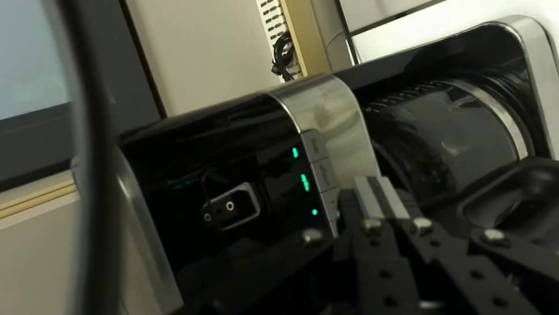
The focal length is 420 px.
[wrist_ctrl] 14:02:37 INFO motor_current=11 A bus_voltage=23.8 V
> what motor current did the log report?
11 A
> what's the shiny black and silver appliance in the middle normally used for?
It looks like a coffee machine, which is used for brewing coffee.
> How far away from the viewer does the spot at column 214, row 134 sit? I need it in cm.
19.7
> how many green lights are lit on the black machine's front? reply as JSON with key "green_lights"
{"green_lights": 3}
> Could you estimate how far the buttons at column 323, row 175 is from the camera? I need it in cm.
20.9
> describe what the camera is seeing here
A tilted close-up of a glossy black and silver appliance, probably a coffee machine, with lit green indicators, a dark gripper in front of it and a blurry black cable on the left.
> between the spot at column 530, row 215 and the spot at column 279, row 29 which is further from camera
spot at column 279, row 29
